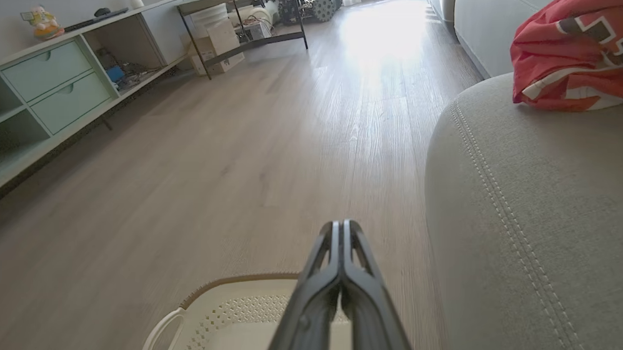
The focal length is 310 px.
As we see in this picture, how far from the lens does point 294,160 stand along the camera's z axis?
1.107 meters

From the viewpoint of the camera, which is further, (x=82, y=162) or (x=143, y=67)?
(x=143, y=67)

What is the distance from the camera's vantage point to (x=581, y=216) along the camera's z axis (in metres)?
0.214

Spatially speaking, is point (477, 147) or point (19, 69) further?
point (19, 69)

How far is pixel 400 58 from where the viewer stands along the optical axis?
1669 millimetres

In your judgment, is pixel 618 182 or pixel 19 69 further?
pixel 19 69

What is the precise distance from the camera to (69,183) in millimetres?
1498

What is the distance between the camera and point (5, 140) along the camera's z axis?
1.546 m

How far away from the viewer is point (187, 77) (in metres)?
2.570

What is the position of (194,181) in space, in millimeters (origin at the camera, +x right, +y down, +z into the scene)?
(-427, 27, 1180)

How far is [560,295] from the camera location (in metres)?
0.191

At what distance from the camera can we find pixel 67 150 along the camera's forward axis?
1.904 meters

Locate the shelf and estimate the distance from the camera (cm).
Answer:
(59, 89), 153.4 cm

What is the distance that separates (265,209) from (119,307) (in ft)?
1.373

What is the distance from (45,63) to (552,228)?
6.379ft

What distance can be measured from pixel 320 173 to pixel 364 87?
2.196 ft

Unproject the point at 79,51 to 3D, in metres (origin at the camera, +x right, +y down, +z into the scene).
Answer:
(-1.152, -0.615, 1.627)

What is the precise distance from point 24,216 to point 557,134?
1.805 meters
